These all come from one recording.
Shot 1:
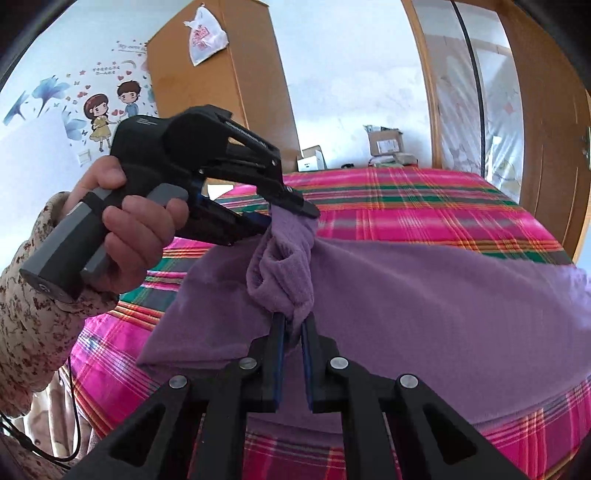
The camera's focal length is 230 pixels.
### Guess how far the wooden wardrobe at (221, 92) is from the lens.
Roughly 975 millimeters.

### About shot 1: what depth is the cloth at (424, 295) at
Roughly 163 millimeters.

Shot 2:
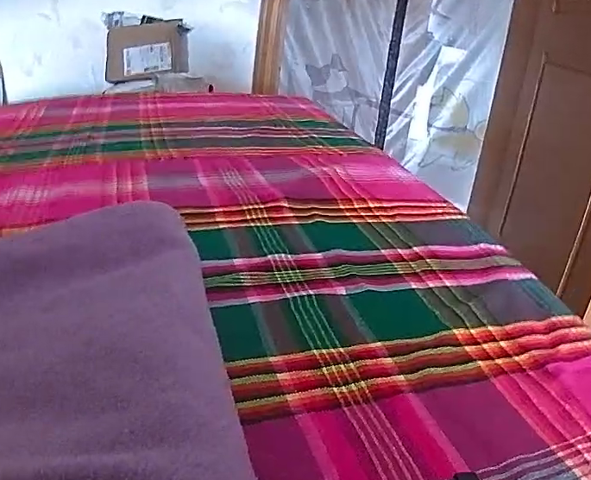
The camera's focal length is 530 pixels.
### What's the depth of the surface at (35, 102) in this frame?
Roughly 618 millimeters.

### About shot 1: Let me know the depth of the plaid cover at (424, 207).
Roughly 337 millimeters.

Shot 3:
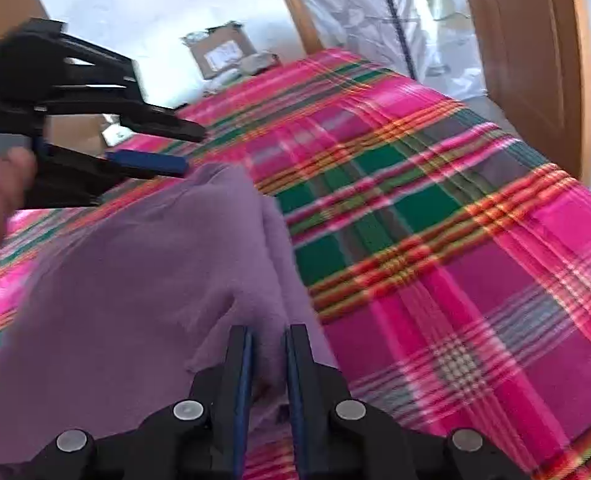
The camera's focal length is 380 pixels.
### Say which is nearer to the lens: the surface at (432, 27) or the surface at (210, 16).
The surface at (210, 16).

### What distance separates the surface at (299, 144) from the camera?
Roughly 345 millimeters.

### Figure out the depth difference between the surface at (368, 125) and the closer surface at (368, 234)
Roughly 104 millimeters.

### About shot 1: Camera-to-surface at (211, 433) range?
Roughly 45 millimeters.

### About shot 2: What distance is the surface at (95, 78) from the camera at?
Roughly 1461 millimeters.

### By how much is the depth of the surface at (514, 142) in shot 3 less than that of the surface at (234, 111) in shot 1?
791 millimeters.

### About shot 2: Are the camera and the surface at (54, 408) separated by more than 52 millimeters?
Yes.

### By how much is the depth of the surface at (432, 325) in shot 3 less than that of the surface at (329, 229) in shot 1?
168 millimeters.

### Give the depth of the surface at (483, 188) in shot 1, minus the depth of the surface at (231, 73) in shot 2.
-1121 millimeters.

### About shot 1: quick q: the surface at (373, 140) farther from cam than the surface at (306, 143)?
No.

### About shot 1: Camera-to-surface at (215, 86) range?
Roughly 956 millimeters.

